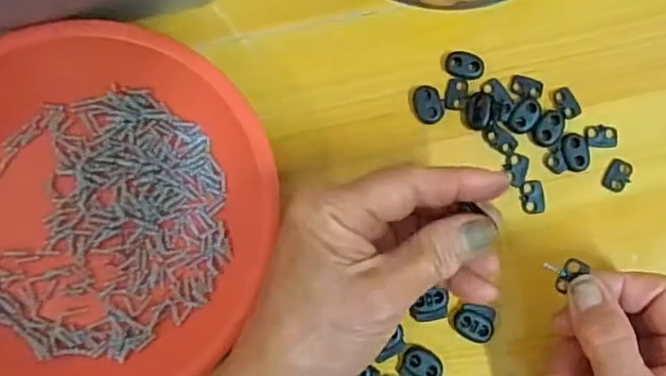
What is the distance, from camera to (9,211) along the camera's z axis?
35.7 centimetres

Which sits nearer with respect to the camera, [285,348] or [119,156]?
[285,348]

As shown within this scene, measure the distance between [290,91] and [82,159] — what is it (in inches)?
4.47

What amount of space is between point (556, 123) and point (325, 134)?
129 millimetres

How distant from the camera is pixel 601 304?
268mm

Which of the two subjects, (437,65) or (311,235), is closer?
(311,235)

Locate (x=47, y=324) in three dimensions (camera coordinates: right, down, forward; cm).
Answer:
(-14.2, 6.8, 34.1)

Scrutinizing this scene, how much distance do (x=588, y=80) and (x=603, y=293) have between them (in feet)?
0.422

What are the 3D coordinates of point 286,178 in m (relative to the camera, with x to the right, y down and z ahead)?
(-0.024, -0.005, 0.342)

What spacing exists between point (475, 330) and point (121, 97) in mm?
226

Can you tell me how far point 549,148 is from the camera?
13.05 inches

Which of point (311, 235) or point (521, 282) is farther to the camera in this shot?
point (521, 282)

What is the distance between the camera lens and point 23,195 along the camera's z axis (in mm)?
361

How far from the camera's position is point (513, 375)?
1.072 ft

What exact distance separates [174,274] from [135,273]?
20 mm

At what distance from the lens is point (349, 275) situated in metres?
0.254

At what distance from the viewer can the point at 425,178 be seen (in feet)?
0.869

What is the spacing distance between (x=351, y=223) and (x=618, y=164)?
6.65 inches

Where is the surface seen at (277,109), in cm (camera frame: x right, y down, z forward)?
(-2.9, -4.3, 33.9)

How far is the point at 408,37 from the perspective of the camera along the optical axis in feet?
1.146

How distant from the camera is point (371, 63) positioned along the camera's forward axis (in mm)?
349
